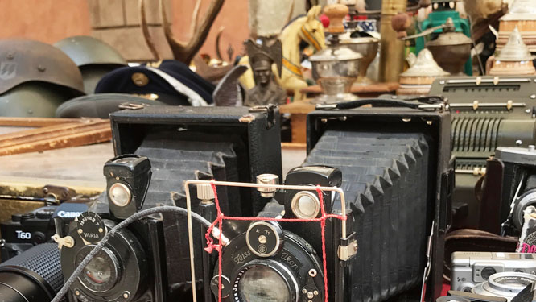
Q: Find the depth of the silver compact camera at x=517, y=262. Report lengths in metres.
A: 0.689 metres
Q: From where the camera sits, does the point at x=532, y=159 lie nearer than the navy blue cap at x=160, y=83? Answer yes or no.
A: yes
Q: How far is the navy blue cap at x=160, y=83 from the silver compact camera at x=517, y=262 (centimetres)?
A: 114.1 centimetres
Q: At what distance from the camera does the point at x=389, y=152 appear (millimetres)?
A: 749 millimetres
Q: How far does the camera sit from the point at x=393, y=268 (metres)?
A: 0.761 metres
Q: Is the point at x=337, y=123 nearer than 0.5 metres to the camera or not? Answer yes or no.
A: no
